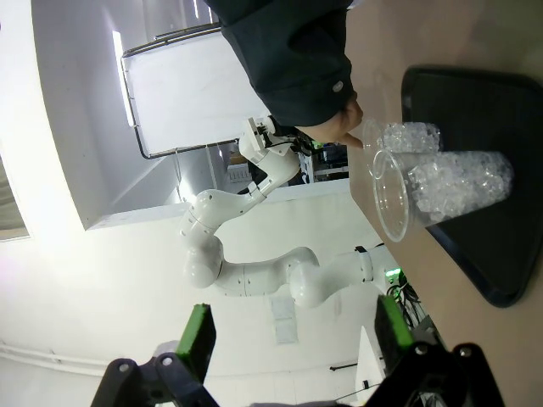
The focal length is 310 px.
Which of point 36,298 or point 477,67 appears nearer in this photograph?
point 477,67

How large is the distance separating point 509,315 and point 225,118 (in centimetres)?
230.8

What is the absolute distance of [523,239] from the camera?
242 mm

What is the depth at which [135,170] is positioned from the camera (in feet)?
10.31

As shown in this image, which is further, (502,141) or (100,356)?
(100,356)

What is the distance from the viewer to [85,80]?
7.250ft

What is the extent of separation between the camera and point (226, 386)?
266.1 cm

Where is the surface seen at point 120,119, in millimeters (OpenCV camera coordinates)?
(-1633, -1004, 2865)

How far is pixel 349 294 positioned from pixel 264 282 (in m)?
1.70

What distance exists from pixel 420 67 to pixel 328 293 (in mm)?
678

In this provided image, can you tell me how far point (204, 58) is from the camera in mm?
2116

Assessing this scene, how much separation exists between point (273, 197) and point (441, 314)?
1579mm

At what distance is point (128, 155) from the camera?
9.836 feet

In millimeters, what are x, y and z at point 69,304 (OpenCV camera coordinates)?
(-1945, 888, 2361)

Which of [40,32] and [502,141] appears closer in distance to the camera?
[502,141]

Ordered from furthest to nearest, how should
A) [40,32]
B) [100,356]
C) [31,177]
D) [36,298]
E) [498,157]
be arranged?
[100,356] > [36,298] > [31,177] > [40,32] > [498,157]

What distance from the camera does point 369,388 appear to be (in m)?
1.12

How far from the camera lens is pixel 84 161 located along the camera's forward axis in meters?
2.18

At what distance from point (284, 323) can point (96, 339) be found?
1944mm

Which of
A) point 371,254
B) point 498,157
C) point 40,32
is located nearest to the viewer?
point 498,157

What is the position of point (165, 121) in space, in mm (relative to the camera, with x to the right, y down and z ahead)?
(-880, -755, 2310)

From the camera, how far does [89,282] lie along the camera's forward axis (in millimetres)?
2259

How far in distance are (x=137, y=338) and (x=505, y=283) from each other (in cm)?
294.8
